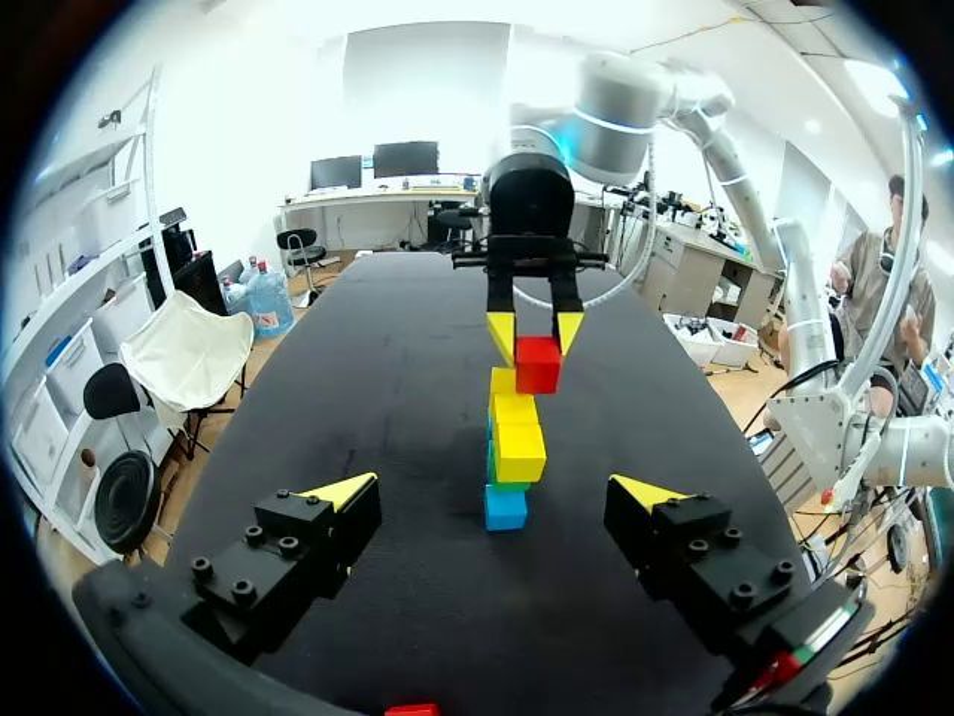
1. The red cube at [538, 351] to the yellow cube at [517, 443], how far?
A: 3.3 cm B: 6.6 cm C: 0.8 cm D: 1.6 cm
B
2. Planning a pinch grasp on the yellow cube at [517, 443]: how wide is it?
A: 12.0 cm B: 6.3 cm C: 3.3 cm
C
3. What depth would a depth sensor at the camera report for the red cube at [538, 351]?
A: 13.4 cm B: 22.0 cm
B
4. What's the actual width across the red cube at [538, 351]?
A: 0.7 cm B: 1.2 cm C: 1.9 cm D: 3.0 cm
D
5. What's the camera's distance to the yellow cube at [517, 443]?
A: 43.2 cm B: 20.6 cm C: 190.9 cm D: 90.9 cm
B
